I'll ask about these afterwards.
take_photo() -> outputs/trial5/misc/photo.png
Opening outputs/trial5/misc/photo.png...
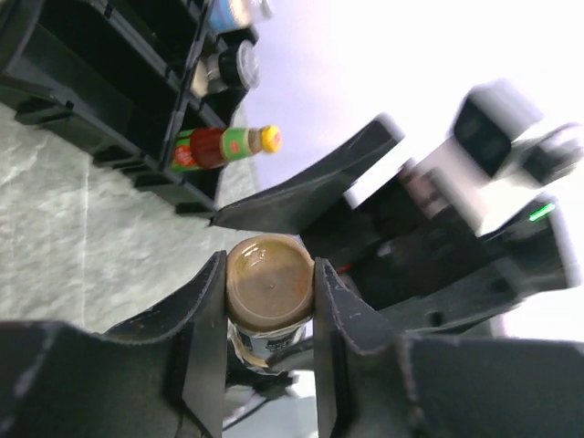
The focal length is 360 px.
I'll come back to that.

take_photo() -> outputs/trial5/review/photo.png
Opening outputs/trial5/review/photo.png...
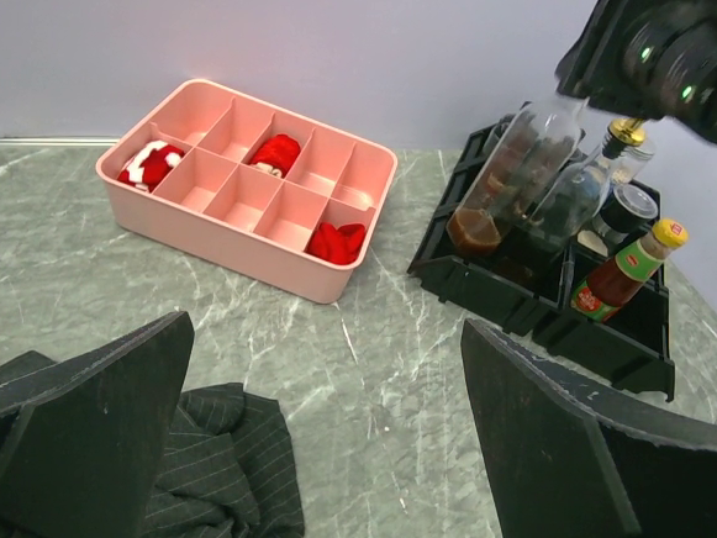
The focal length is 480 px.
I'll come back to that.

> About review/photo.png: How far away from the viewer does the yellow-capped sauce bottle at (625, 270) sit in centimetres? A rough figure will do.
54 cm.
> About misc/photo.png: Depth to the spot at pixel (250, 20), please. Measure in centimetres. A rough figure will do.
55 cm.
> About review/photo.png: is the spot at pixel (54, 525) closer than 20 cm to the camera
Yes.
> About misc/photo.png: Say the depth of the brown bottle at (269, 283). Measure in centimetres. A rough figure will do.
13 cm.
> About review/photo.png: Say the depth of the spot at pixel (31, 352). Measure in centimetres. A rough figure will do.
44 cm.
